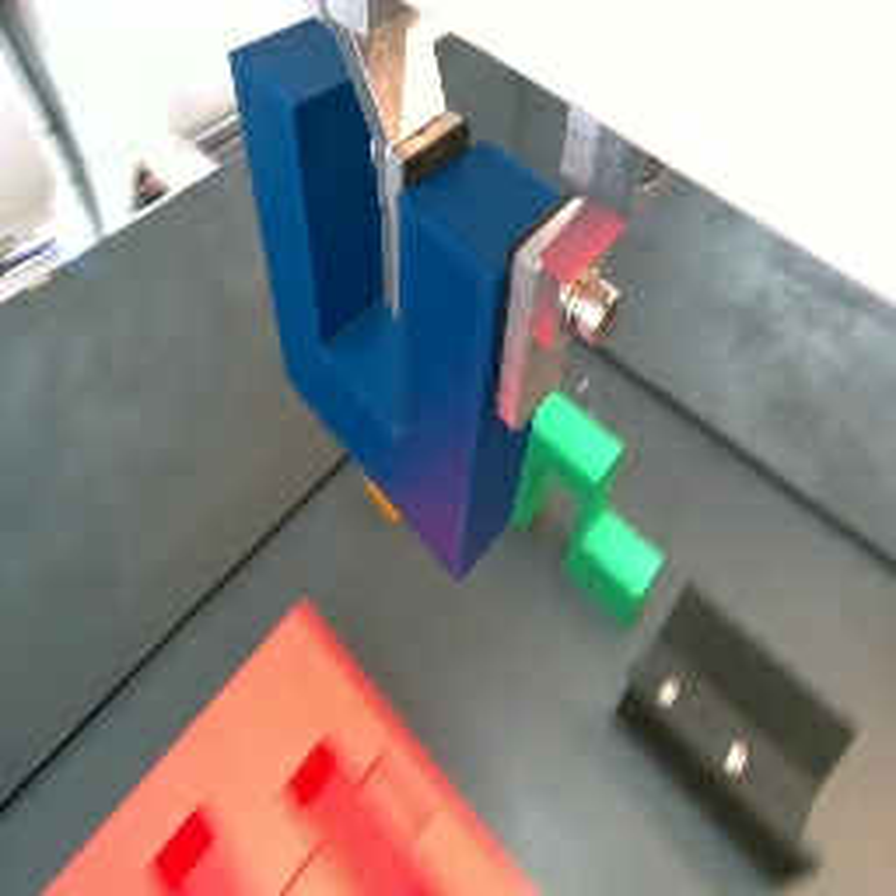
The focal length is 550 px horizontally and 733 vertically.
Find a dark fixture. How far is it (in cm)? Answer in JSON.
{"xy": [740, 729], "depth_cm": 37.8}
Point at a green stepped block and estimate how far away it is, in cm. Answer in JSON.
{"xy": [593, 498], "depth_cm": 37.8}
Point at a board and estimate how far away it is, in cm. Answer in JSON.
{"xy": [302, 789], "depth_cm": 34.0}
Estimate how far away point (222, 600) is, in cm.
43.5
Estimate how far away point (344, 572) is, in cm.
44.8
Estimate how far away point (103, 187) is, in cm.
48.7
